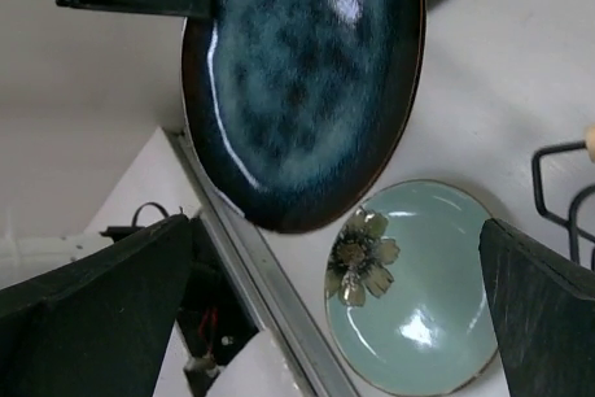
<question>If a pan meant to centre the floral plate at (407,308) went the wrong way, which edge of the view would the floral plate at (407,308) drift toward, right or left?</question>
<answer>right</answer>
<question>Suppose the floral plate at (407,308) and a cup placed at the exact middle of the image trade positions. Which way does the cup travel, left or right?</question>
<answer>right</answer>
